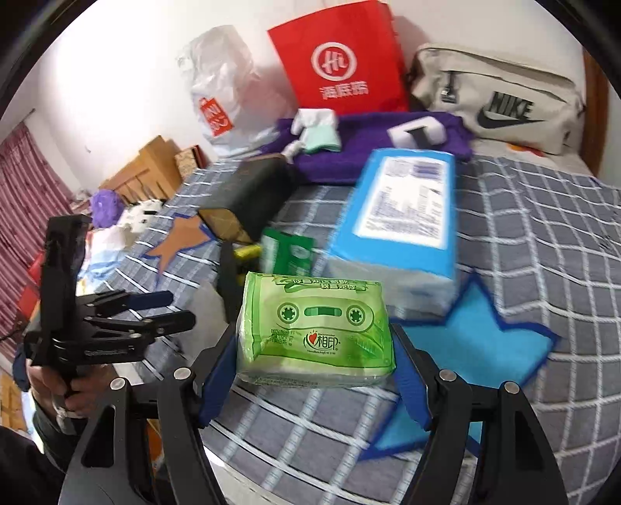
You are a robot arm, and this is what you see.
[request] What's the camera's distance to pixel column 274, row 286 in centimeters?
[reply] 11.3
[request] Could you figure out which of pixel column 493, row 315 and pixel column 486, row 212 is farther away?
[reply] pixel column 486, row 212
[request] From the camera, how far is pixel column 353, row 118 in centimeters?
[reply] 40.7
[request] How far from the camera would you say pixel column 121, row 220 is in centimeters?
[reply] 125.6
